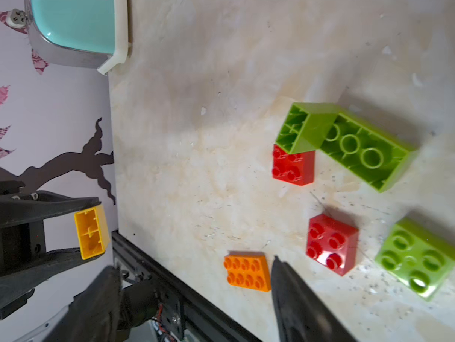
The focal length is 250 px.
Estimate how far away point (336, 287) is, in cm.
21.9
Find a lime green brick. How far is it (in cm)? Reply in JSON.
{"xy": [360, 146], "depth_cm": 18.0}
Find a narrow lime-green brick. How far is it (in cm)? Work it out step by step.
Pixel: (418, 257)
Endpoints: (401, 282), (432, 233)
Span in the image = √((432 - 401)² + (282 - 233)²) = 58 px
Physical span ≈ 3.6 cm
Depth = focal length · physical span / span in the image = 250 · 3.6 / 58 = 15.5 cm
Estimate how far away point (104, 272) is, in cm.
8.6
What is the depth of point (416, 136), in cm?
17.2
